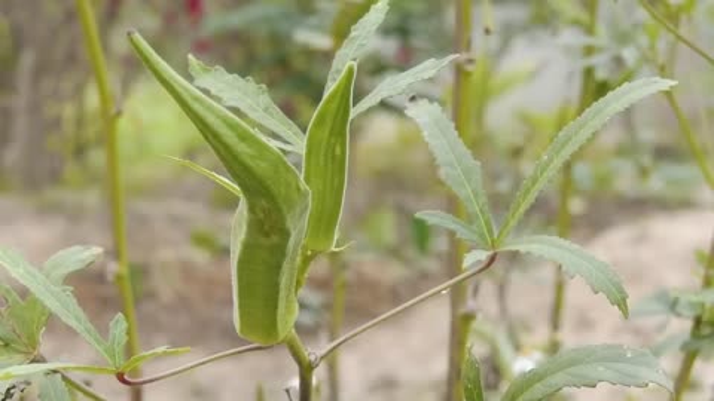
distance from camera to the plant stem located at (x=406, y=306), in centimetres? No need to be exact. 74 centimeters
Estimate the distance from the camera to the surface at (x=259, y=308). Measure in centimetres. No need to be exact. 68 centimeters
depth from camera for the green okra pod located at (x=255, y=214)
Measure in centimetres. No need to be exact. 65 centimeters
Find the real distance, not the image one, between the surface at (x=286, y=190) and the plant stem located at (x=406, y=306). Measure in centimetres. No need to be exact. 11 centimeters
What's nearer the camera in this picture, the surface at (x=286, y=190) or the surface at (x=17, y=325)? the surface at (x=286, y=190)
